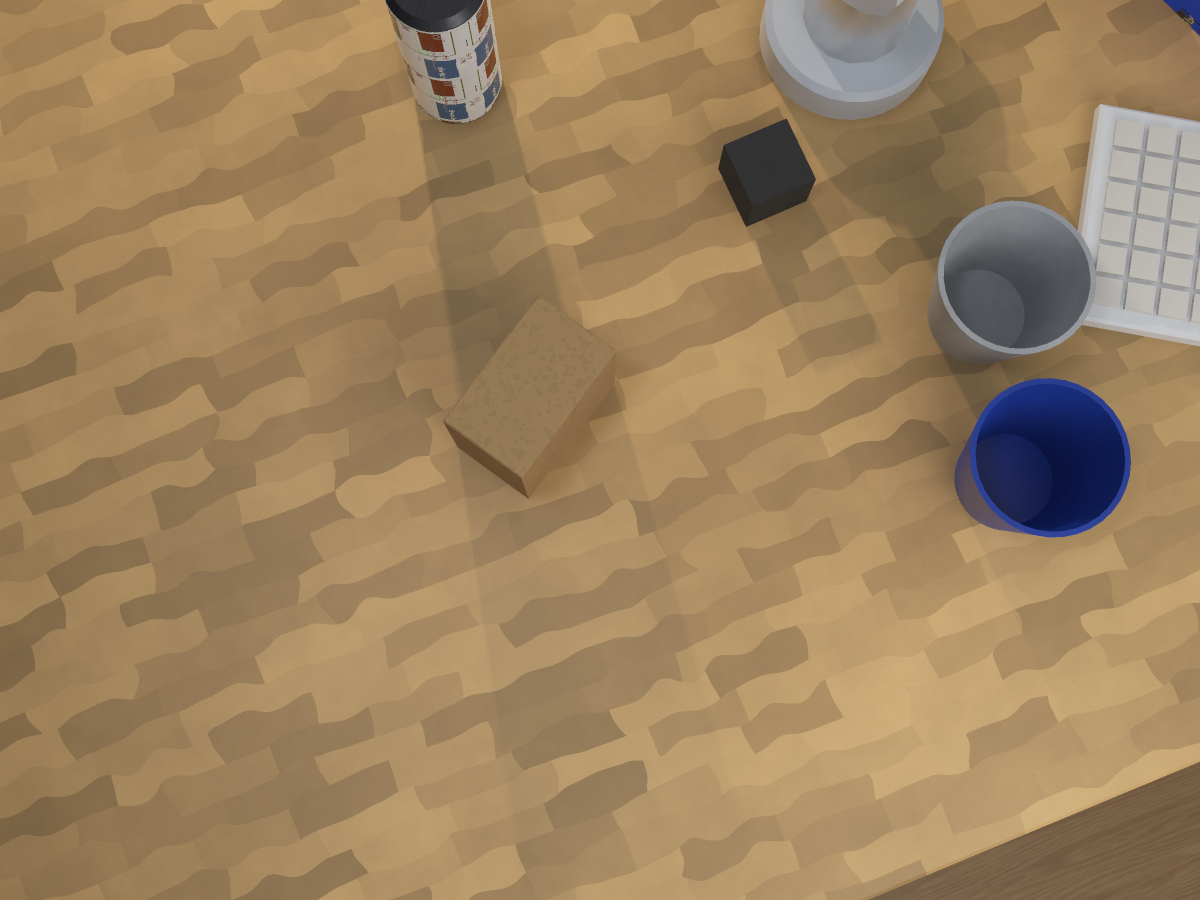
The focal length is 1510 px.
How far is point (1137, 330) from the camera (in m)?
0.858
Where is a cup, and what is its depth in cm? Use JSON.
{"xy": [1044, 460], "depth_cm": 85.3}
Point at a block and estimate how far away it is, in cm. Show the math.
Location: (766, 172)
Edges: (750, 134), (782, 210)
Size in pixels = sqrt((782 - 750)^2 + (210 - 134)^2) = 82 px
Physical size ≈ 4.7 cm
Depth = focal length * physical size / size in pixels = 1510 * 4.7 / 82 = 86.5 cm
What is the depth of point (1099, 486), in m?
0.791
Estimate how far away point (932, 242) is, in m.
0.876
